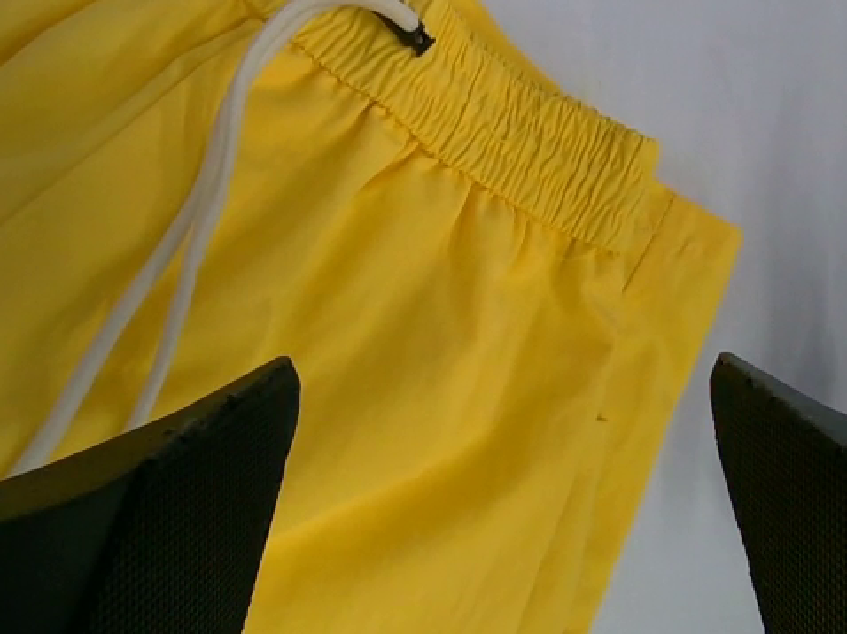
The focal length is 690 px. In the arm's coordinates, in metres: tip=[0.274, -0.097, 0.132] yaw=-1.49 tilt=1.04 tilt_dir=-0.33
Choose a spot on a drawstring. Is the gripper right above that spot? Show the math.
Drawstring: pixel (202, 209)
Going straight down, the gripper lands at: (341, 352)
Gap right in the image ≈ -0.044 m
Gap up in the image ≈ 0.044 m
Image right, in the arm's axes = (cos(yaw), sin(yaw)) = (cos(-1.49), sin(-1.49)) = (0.081, -0.997)
Image up, in the arm's axes = (-sin(yaw), cos(yaw)) = (0.997, 0.081)
Move = gap right × image right + gap up × image up = -0.044 × (0.081, -0.997) + 0.044 × (0.997, 0.081) = (0.040, 0.047) m
New position = tip + move = (0.274, -0.097) + (0.040, 0.047) = (0.314, -0.050) m
Distance to move = √(0.040² + 0.047²) = 0.062 m
Lined up (within 0.02 m)? 0.062 ≥ 0.02, so no
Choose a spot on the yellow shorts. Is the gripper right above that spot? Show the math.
Yellow shorts: pixel (489, 296)
Going straight down, the gripper lands at: (341, 352)
Gap right in the image ≈ 0.052 m
Gap up in the image ≈ 0.019 m
Image right, in the arm's axes = (cos(yaw), sin(yaw)) = (cos(-1.49), sin(-1.49)) = (0.081, -0.997)
Image up, in the arm's axes = (-sin(yaw), cos(yaw)) = (0.997, 0.081)
Move = gap right × image right + gap up × image up = 0.052 × (0.081, -0.997) + 0.019 × (0.997, 0.081) = (0.023, -0.050) m
New position = tip + move = (0.274, -0.097) + (0.023, -0.050) = (0.297, -0.147) m
Distance to move = √(0.023² + (-0.050)²) = 0.055 m
Lined up (within 0.02 m)? 0.055 ≥ 0.02, so no
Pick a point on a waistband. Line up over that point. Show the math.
Waistband: pixel (576, 169)
Going straight down, the gripper lands at: (341, 352)
Gap right in the image ≈ 0.089 m
Gap up in the image ≈ 0.068 m
Image right, in the arm's axes = (cos(yaw), sin(yaw)) = (cos(-1.49), sin(-1.49)) = (0.081, -0.997)
Image up, in the arm's axes = (-sin(yaw), cos(yaw)) = (0.997, 0.081)
Move = gap right × image right + gap up × image up = 0.089 × (0.081, -0.997) + 0.068 × (0.997, 0.081) = (0.075, -0.083) m
New position = tip + move = (0.274, -0.097) + (0.075, -0.083) = (0.349, -0.180) m
Distance to move = √(0.075² + (-0.083)²) = 0.112 m
Lined up before the move (within 0.02 m)? 0.112 ≥ 0.02, so no
